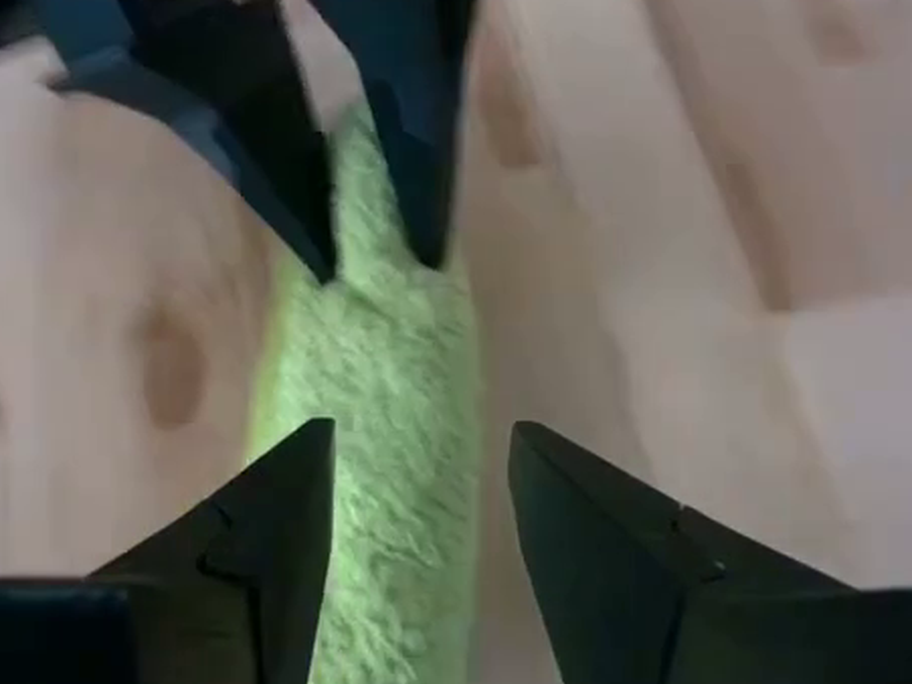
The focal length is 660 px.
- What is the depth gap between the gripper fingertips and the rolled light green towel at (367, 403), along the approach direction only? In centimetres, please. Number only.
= 2.3
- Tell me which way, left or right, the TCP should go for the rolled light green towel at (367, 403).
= left
